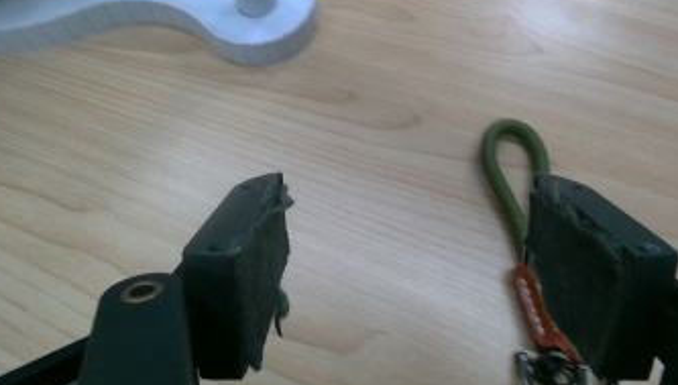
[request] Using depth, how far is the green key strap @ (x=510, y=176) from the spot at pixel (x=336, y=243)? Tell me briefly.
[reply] ~0.082 metres
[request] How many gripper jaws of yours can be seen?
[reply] Two jaws
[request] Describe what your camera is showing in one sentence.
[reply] My dark gripper jaws are open above a light wood-grain surface, with a green looped cord with a brown tab and metal hardware on the right and part of a pale, curved-edged object at the top left.
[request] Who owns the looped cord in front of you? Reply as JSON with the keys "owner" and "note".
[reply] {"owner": null, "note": "I can't tell who owns the cord from a photo."}
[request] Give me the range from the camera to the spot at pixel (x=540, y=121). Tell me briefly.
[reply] Approximately 0.202 metres.
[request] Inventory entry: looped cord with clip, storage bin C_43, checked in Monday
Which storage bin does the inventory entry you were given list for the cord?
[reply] Bin C_43
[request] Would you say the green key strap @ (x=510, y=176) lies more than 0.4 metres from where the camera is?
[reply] no
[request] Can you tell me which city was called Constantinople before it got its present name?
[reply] Istanbul was formerly called Constantinople.
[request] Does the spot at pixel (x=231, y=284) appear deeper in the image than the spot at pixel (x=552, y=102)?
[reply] no
